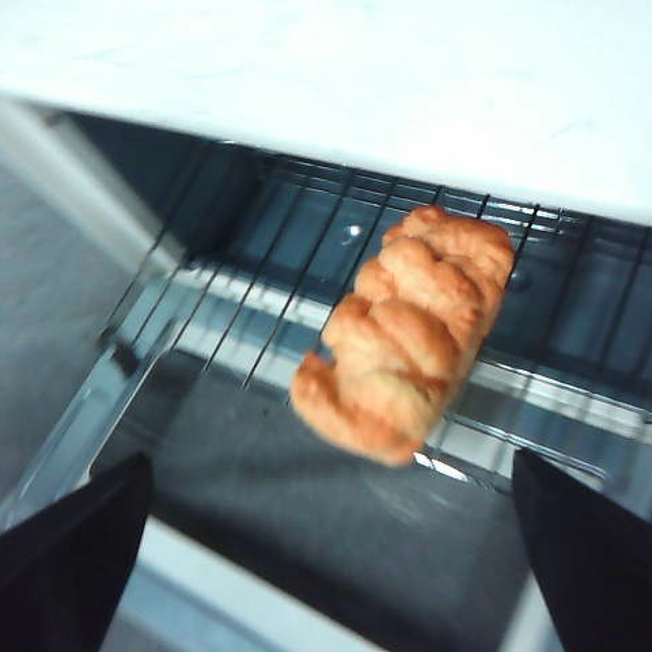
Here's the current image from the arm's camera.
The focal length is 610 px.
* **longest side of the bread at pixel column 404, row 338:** 9.6 cm.
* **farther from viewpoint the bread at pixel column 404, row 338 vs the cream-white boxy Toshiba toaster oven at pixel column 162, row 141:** The cream-white boxy Toshiba toaster oven.
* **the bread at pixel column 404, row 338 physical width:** 5.1 cm.
